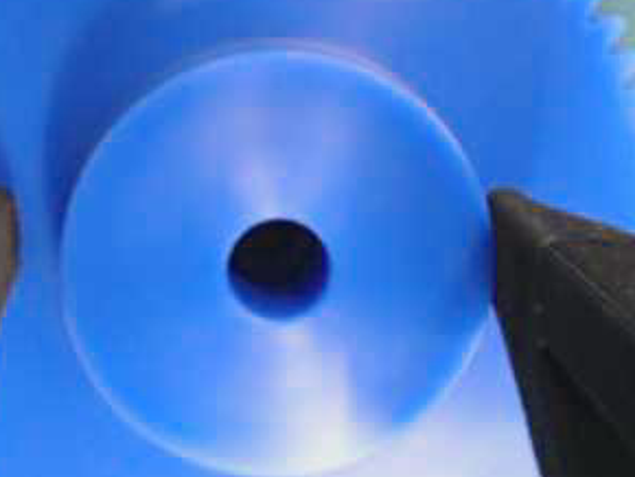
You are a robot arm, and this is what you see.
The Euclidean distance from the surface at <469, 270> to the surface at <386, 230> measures 1 centimeter.
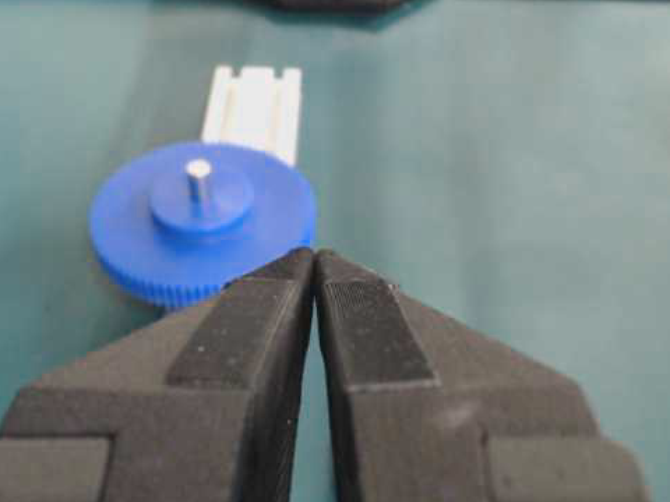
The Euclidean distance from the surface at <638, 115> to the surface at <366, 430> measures 44 centimeters.
